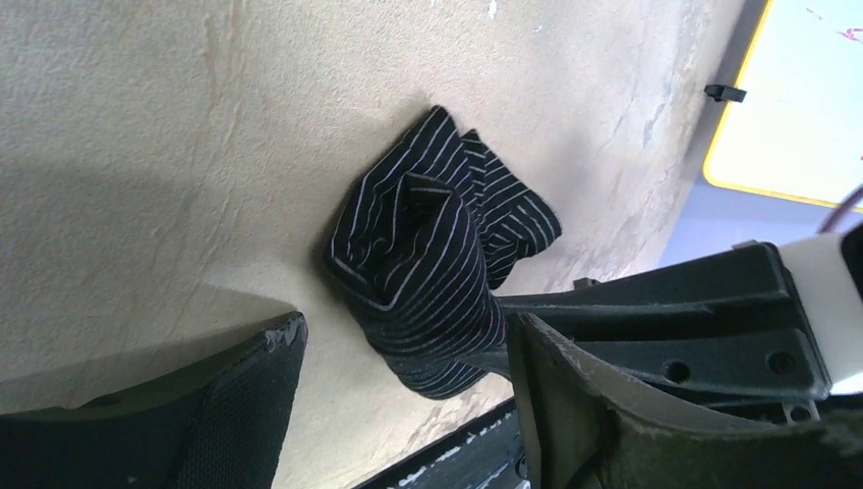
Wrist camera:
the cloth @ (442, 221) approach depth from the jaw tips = 0.8 inches.
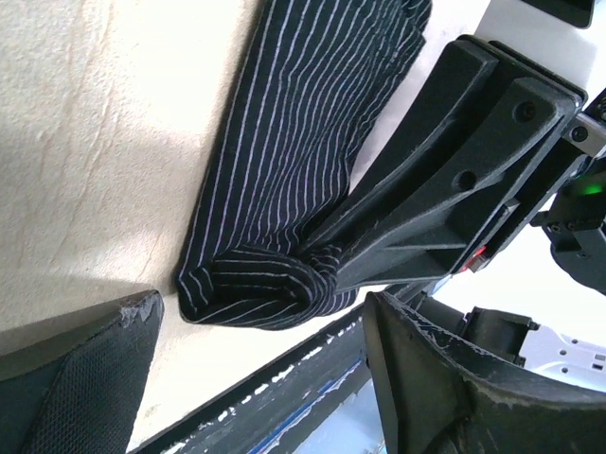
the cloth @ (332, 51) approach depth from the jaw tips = 3.0 inches.
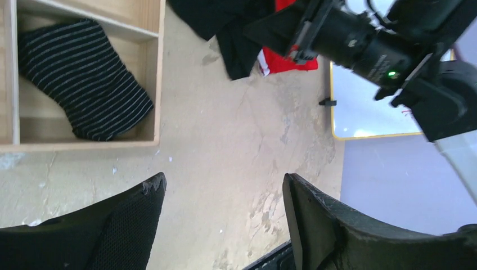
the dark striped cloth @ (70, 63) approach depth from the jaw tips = 3.7 inches.
